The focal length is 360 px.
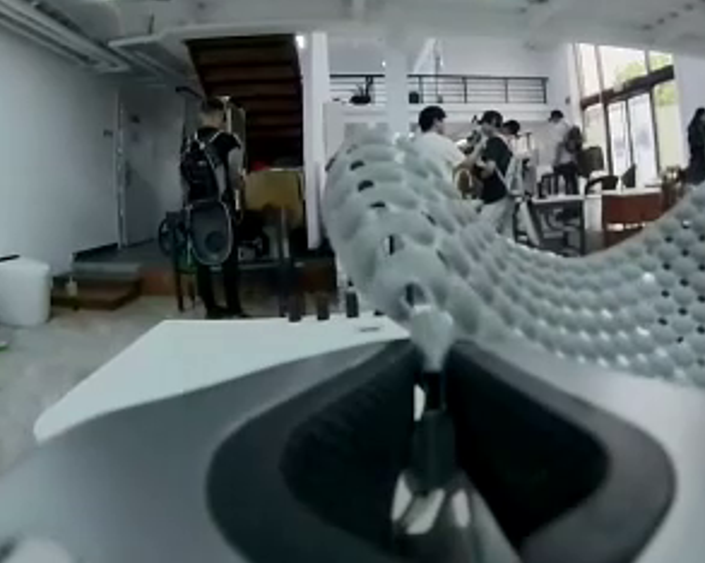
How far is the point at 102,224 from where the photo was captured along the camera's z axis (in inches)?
160.14

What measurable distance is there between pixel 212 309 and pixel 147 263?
123.8 centimetres

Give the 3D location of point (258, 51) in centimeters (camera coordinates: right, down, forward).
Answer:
(-111.8, -237.4, 339.2)

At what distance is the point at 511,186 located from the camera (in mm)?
2643

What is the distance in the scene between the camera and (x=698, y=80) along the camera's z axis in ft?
9.607

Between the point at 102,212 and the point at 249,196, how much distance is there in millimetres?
2132

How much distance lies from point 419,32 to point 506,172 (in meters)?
1.741

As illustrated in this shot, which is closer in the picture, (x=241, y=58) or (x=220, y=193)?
(x=220, y=193)

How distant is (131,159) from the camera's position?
4.164m

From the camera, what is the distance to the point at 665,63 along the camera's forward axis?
117.56 inches

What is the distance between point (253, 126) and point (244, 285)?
2.095m

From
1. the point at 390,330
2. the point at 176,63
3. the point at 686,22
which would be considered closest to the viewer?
the point at 390,330

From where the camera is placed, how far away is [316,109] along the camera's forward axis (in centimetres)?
352.5

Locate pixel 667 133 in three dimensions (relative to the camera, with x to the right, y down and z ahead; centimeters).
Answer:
(410.2, -166.0, 337.2)

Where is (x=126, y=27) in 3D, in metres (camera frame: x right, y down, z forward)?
(-2.355, -2.233, 2.781)

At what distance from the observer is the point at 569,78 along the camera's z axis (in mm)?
3887

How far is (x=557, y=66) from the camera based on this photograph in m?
4.046

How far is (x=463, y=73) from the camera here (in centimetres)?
433.6

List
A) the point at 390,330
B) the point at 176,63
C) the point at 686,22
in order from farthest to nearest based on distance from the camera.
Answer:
the point at 176,63
the point at 686,22
the point at 390,330

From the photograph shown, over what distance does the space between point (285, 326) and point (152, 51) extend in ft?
12.743

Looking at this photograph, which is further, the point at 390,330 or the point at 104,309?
the point at 104,309

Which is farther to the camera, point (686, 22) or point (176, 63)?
point (176, 63)

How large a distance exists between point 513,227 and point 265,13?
2999mm
